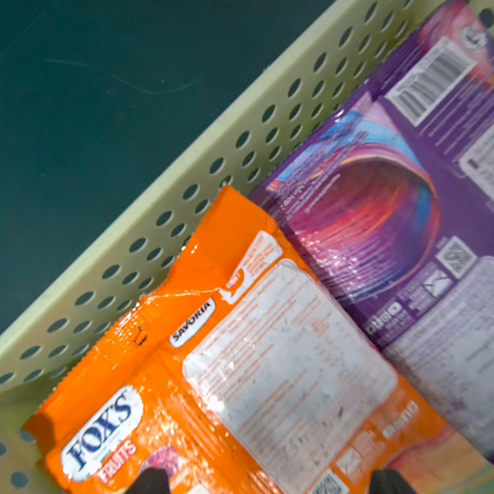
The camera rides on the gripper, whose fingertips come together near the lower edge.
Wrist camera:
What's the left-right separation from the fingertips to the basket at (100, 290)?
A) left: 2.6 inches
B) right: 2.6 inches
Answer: A) left: 2.6 inches
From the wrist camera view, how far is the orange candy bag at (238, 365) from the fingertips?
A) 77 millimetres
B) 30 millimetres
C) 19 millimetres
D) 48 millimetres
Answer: D) 48 millimetres
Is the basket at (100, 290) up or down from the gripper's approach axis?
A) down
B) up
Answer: B) up
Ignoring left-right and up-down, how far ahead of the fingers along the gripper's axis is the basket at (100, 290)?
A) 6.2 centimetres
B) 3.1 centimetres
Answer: A) 6.2 centimetres
